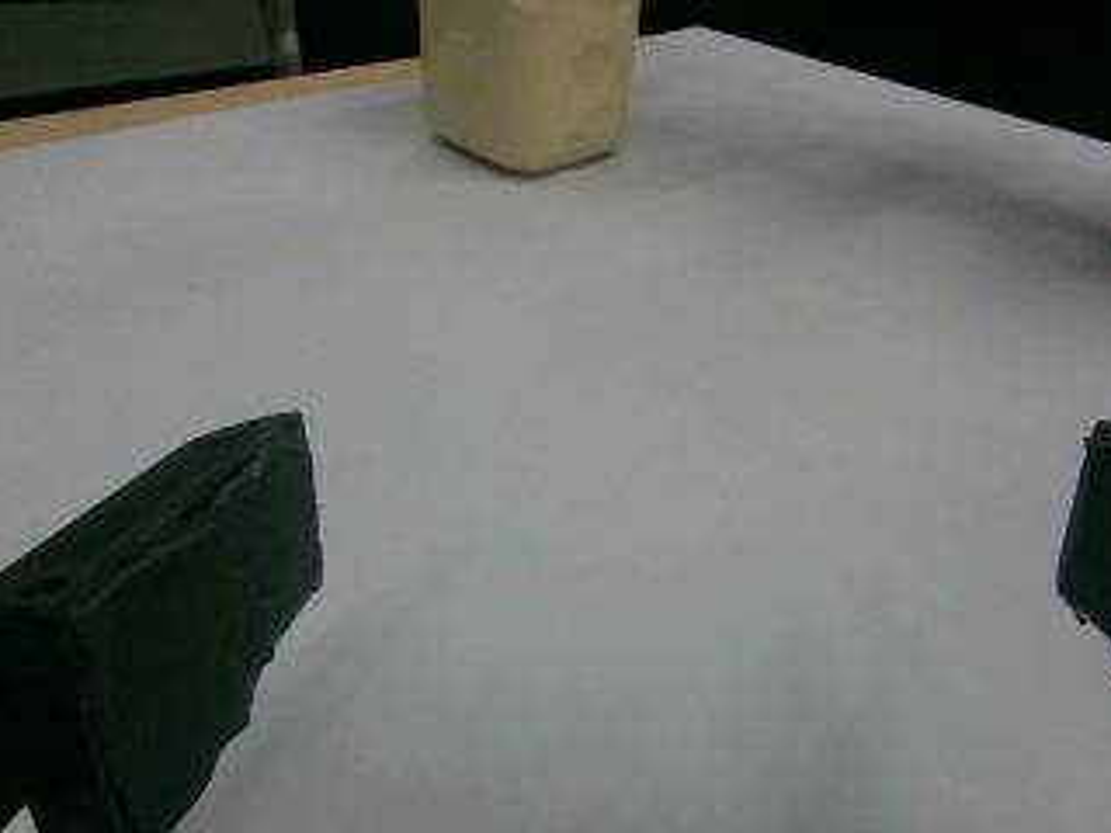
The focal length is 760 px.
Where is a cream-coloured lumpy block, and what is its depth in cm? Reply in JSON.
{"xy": [529, 60], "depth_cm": 32.6}
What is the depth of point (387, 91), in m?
0.443
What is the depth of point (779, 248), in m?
0.336
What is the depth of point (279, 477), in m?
0.079
